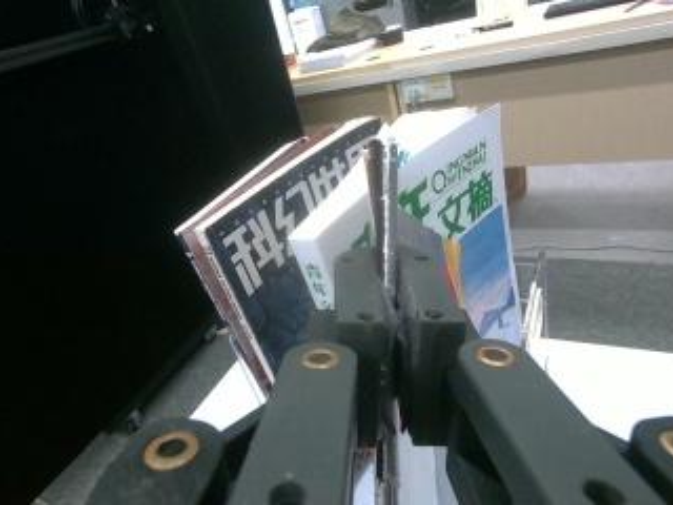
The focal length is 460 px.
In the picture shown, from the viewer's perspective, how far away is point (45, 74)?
1.061 metres

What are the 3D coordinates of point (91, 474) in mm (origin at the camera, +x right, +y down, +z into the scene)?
(-663, 602, 1232)

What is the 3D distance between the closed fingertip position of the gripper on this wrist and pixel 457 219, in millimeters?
210

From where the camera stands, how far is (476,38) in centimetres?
145.5

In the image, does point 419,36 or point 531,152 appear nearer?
point 531,152

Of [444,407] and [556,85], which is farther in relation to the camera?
[556,85]

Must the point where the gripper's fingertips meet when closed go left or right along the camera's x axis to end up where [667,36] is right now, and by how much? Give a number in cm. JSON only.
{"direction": "right", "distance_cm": 82.2}

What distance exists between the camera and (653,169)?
1909mm

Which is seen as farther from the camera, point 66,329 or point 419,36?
point 419,36

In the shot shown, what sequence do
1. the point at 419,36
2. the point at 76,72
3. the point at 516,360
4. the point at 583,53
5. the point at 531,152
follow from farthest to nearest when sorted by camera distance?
1. the point at 419,36
2. the point at 531,152
3. the point at 583,53
4. the point at 76,72
5. the point at 516,360

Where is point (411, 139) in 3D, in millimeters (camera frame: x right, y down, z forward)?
(48, -73, 296)

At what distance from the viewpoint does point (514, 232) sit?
1.791 m

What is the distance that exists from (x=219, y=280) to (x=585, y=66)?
136.8cm

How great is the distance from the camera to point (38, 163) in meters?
1.065

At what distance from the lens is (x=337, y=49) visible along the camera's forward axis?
1755 mm

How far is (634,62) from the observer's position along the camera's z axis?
121.6 centimetres

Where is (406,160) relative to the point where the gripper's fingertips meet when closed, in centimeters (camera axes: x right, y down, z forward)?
(3.3, -6.1, 15.8)

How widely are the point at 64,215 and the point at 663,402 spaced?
121.6 cm

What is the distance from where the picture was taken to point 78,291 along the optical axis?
115.2 cm

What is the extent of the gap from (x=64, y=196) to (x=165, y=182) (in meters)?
0.294

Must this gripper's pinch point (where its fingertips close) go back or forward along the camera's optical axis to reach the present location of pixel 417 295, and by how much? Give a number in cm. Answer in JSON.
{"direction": "back", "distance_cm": 2.6}

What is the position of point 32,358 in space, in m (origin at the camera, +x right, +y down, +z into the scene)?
(-0.715, 0.250, 1.071)

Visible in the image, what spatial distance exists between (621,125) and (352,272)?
1522mm

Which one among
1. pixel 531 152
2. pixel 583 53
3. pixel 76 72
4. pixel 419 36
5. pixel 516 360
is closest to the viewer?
pixel 516 360

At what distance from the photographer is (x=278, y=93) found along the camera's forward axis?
1372 millimetres

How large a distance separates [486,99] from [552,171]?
850mm

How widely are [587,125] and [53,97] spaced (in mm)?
1453
